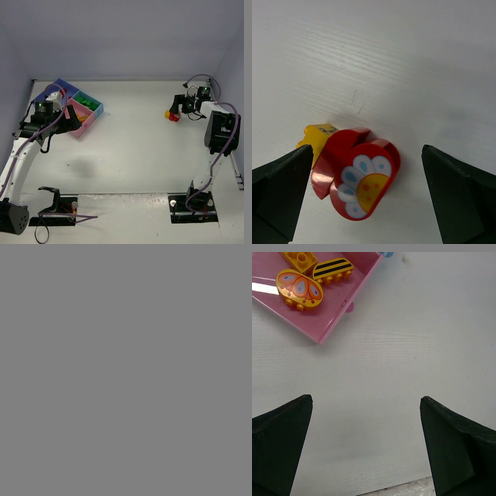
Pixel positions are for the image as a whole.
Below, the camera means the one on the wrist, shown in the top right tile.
- the red flower-print brick at (363, 185) fingertip range (inches): 1.1
- the small yellow brick at (316, 138) L-R distance from jaws (inches): 1.6 to the left
